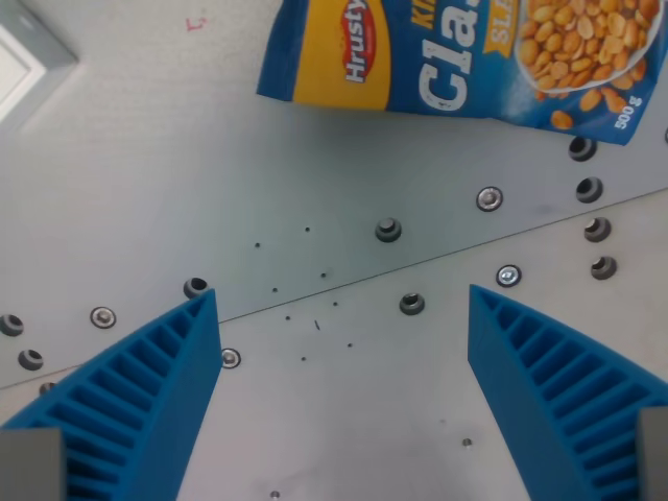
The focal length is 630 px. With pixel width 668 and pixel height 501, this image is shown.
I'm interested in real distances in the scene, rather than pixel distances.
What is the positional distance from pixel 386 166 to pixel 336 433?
0.212 metres

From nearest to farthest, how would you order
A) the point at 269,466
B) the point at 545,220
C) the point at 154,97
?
the point at 154,97 < the point at 545,220 < the point at 269,466

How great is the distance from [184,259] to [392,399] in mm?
186

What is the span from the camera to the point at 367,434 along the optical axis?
1.596ft

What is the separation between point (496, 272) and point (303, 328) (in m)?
0.141

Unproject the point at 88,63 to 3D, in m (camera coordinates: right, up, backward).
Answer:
(-0.149, 0.116, -0.381)

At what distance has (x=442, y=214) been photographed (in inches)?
16.58

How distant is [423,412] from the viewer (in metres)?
0.480

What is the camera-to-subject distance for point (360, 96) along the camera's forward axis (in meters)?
0.360

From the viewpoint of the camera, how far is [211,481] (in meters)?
0.501

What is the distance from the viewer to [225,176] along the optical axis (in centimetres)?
40.9

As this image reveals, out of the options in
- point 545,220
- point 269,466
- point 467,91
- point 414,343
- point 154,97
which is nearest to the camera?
point 467,91

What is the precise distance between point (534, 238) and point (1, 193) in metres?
0.353

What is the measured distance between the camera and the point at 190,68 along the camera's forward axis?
0.383m

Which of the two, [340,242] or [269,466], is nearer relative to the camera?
[340,242]

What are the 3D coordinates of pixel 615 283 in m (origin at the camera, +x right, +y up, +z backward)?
(0.194, -0.018, -0.444)

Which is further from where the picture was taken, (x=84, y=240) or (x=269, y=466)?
(x=269, y=466)

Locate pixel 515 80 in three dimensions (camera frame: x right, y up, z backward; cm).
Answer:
(10.2, 10.1, -36.4)

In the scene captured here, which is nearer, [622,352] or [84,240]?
[84,240]

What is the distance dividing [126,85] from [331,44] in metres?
0.131

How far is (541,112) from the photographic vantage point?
0.381 meters

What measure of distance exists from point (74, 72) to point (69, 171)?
0.063 meters

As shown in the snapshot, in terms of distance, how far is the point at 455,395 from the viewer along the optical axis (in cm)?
47.5
